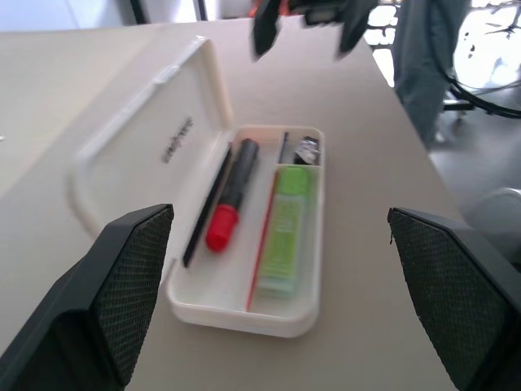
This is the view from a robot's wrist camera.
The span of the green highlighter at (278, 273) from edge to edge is 23mm.
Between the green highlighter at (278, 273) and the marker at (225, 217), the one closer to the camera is the green highlighter.
